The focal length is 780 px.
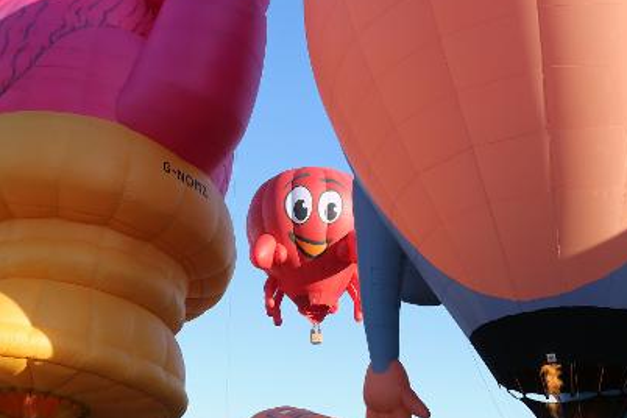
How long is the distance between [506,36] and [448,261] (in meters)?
2.06

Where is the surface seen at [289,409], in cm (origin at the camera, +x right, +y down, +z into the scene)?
(-67, 559, 2170)

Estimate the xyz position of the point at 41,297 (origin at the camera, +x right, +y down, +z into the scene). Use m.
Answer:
(-3.15, 1.02, 9.13)

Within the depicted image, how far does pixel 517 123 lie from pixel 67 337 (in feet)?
18.1

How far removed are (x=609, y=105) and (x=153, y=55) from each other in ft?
19.7

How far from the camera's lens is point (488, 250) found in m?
6.80

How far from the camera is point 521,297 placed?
22.2 feet

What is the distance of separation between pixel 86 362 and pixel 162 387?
1.12 meters

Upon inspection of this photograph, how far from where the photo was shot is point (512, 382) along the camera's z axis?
24.0ft

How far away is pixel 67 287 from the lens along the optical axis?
9.39 metres

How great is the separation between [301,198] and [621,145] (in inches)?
385

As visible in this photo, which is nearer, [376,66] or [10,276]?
[376,66]

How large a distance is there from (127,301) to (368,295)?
321 cm

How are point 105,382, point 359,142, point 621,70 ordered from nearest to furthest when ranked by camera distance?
point 621,70
point 359,142
point 105,382

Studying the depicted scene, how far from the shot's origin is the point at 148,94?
396 inches

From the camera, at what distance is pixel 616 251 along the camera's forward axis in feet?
21.4

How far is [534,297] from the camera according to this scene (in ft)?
22.0

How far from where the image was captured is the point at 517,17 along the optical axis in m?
6.40

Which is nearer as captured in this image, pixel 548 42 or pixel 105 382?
pixel 548 42

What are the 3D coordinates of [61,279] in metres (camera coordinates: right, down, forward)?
(-3.01, 0.85, 9.45)

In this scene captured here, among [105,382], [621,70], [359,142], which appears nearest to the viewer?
[621,70]

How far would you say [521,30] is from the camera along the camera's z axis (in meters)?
6.39
